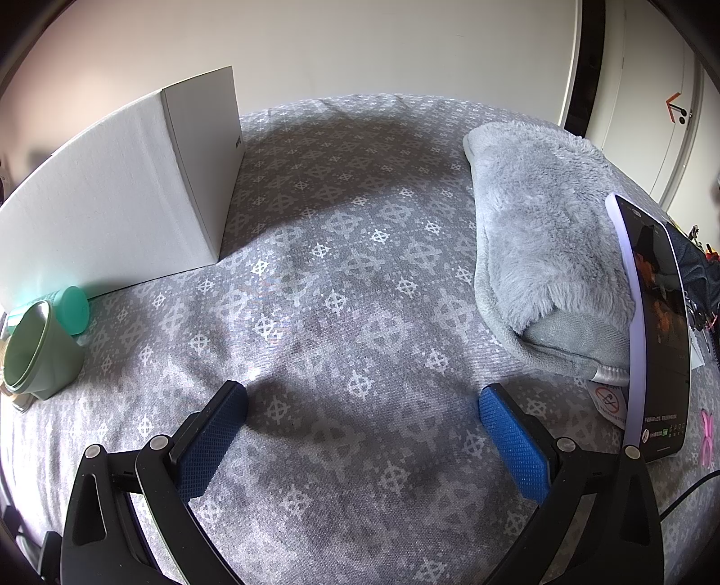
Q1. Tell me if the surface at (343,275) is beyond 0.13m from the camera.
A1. Yes

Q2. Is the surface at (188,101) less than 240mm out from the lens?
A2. Yes

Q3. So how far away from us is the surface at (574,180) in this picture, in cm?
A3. Around 14.2cm

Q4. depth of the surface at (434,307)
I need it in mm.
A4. Around 159mm

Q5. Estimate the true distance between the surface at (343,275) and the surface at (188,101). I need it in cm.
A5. Around 16.7cm

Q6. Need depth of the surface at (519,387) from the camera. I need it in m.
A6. Around 0.126m

